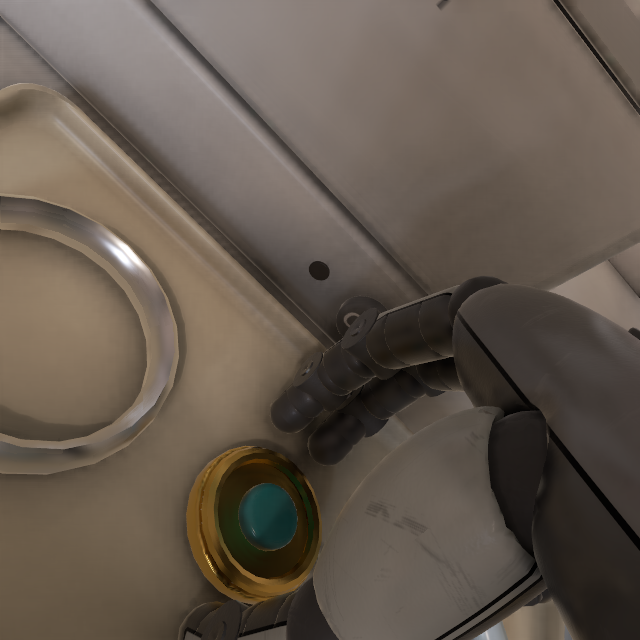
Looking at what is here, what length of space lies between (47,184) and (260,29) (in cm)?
6.9

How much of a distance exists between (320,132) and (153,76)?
0.169 ft

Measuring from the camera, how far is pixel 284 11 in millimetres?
151

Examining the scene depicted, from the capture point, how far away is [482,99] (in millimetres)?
147

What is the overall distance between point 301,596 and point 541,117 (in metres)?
0.119

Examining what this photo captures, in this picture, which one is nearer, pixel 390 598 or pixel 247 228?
pixel 390 598

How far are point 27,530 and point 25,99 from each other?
111 mm

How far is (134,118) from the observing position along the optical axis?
0.184 m

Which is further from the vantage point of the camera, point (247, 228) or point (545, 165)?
point (247, 228)

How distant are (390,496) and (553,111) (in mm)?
107

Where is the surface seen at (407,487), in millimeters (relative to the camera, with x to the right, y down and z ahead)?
(11, 22, 78)

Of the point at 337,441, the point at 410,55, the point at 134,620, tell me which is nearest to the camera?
the point at 134,620

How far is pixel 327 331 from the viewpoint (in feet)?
0.685

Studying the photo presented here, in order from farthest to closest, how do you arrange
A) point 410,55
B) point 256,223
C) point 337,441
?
point 256,223 → point 337,441 → point 410,55

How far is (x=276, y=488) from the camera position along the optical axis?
0.152m

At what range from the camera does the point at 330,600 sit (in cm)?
8.4

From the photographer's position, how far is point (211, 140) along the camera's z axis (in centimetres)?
17.9

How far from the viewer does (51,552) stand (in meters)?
0.122

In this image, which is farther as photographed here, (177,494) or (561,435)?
(177,494)

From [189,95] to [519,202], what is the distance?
9.7 cm

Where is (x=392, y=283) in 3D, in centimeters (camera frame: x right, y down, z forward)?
(2.3, -1.1, 18.8)

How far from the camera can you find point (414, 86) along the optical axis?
5.94 inches

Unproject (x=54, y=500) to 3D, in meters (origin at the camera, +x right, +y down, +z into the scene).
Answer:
(-0.056, 0.038, 0.127)
